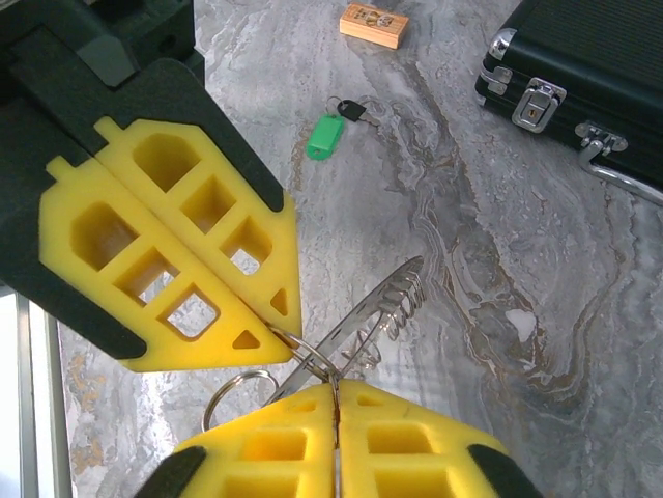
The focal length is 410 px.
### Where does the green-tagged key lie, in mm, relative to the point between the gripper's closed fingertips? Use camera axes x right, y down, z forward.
[-7, -129, 239]

